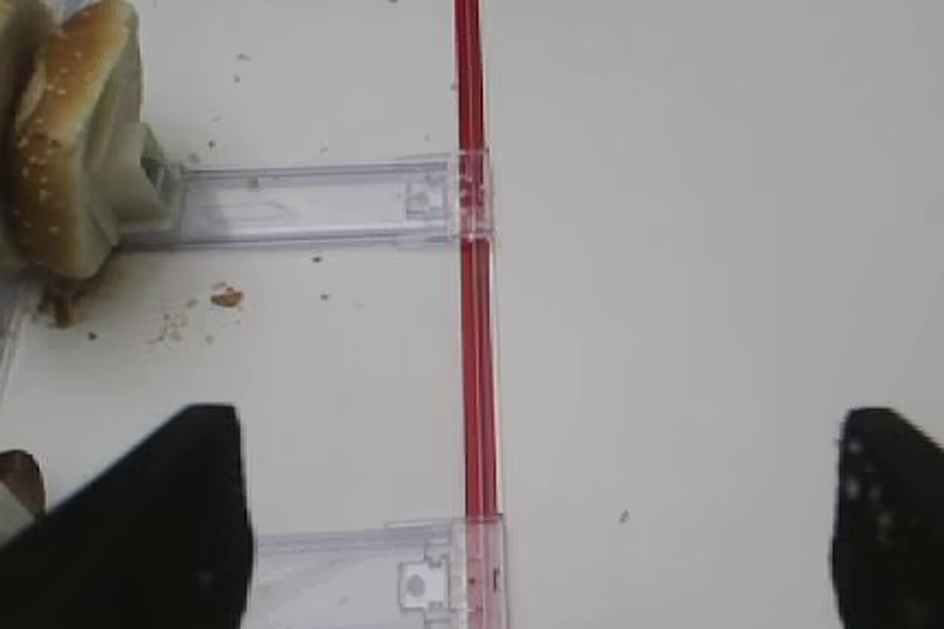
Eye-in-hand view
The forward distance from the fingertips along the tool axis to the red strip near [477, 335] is 23 cm.
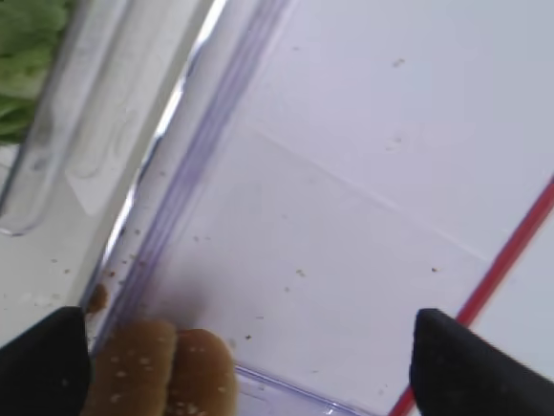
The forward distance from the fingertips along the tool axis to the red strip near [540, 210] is 12 cm.
